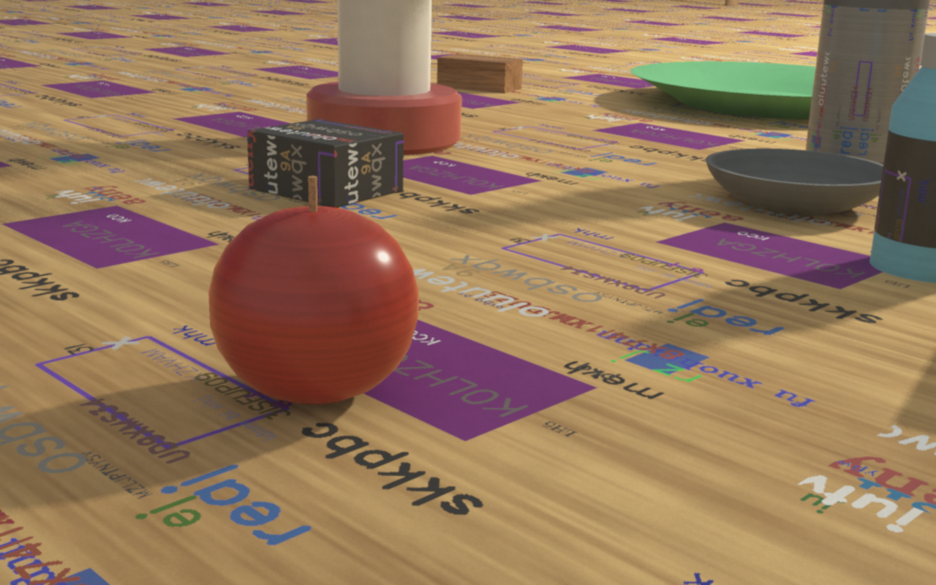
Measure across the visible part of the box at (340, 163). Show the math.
Actual size ≈ 8.3 cm
Endpoints: (248, 163), (403, 163)
Size in the image = 403 - 248 = 155 px
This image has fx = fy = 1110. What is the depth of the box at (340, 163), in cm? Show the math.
Depth = focal length · actual size / size in the image = 1110 · 8.3 / 155 = 59.4 cm
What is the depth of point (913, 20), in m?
0.624
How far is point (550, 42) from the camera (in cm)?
145.4
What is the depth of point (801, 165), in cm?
63.7
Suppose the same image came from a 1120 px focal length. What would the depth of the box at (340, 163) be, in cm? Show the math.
Depth = focal length · actual size / size in the image = 1120 · 8.3 / 155 = 60.0 cm
